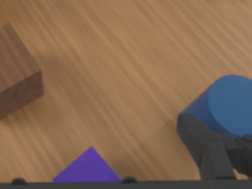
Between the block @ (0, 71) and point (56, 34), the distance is 6.6 centimetres.
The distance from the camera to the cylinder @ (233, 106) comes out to 16.5 centimetres.
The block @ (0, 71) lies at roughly 15.7 centimetres from the camera.
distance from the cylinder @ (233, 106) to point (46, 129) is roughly 10.5 centimetres
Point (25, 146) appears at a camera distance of 18.2 centimetres.
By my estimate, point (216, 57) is 23.2 centimetres from the camera.
